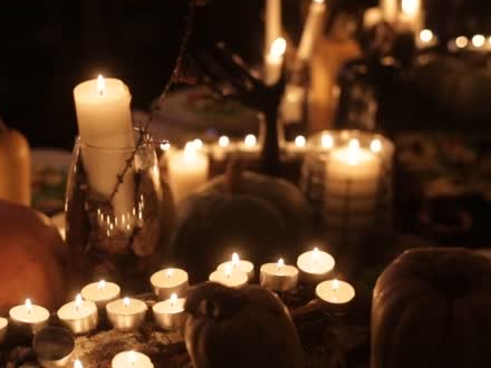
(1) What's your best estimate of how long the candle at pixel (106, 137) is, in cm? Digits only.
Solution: 13.9
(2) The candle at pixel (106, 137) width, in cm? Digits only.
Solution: 5.1
